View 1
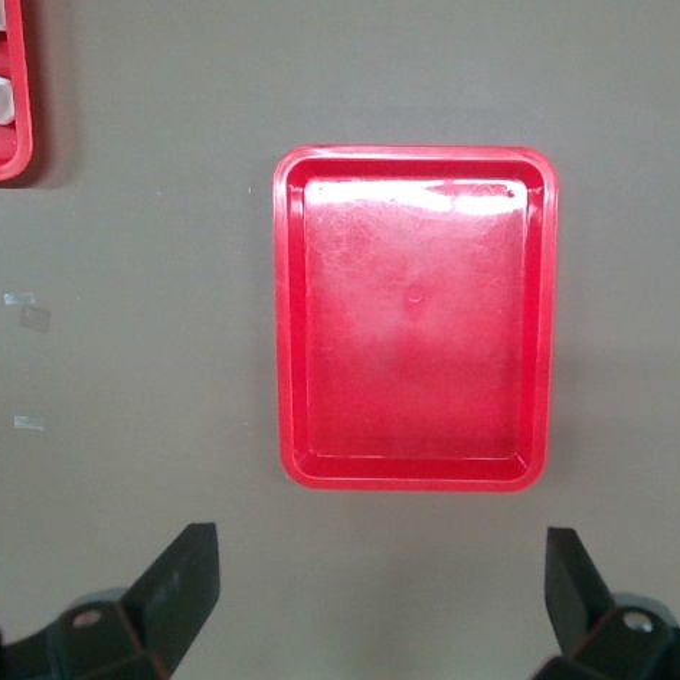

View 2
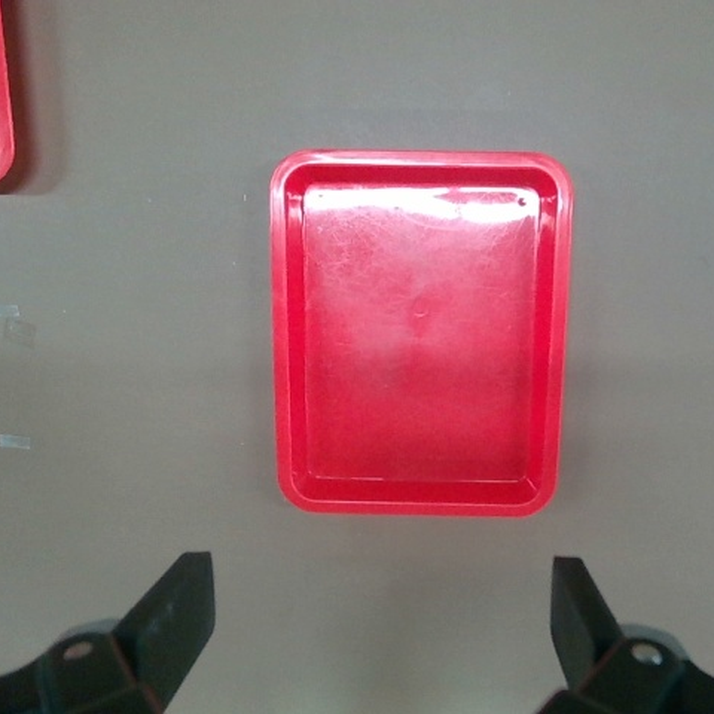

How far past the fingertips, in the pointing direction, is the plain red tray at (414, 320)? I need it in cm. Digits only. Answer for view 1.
40.5
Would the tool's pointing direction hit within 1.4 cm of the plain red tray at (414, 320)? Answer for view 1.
no
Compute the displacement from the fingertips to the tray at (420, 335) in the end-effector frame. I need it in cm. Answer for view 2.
right: 0.9; up: 3.7; forward: 39.3
